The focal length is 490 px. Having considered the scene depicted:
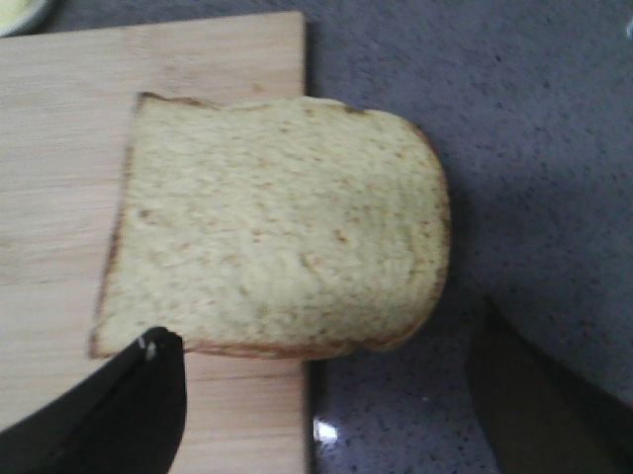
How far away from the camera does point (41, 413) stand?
79 millimetres

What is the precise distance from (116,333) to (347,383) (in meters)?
0.104

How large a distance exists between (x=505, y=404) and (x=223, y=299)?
5.19 inches

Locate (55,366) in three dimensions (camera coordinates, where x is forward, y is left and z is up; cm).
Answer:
(22.1, 11.6, -6.4)

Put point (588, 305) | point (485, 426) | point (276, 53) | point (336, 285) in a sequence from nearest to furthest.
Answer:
point (485, 426), point (336, 285), point (588, 305), point (276, 53)

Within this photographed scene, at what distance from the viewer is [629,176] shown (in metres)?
0.234

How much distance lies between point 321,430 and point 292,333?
55mm

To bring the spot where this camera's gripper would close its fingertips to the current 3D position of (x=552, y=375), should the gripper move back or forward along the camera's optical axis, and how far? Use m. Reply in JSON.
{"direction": "back", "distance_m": 0.031}

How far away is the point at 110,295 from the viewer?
0.680 feet

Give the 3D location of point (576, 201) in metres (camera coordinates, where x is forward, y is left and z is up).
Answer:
(0.233, -0.125, 0.011)

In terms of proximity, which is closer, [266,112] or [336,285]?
[336,285]

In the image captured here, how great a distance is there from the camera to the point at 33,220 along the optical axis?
0.780ft

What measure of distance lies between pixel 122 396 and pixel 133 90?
0.199 metres

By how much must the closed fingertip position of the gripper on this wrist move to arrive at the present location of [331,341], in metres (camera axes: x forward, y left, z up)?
(0.079, -0.005, -0.015)

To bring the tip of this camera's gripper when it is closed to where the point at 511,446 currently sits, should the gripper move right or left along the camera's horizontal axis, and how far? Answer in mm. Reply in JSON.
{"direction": "right", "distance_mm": 35}

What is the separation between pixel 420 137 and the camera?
0.215 m

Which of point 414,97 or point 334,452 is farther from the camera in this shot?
point 414,97

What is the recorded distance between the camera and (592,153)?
0.238 meters

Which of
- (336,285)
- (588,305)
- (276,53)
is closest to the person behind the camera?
(336,285)

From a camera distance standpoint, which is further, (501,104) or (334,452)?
(501,104)

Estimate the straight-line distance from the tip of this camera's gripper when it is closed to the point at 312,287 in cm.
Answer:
8.6

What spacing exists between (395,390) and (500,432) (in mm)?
128

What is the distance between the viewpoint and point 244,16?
253mm

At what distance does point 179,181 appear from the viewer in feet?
0.718

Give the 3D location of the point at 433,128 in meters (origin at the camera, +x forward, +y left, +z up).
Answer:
(0.248, -0.061, 0.049)

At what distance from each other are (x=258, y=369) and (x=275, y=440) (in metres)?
0.030

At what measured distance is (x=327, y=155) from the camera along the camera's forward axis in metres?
0.215
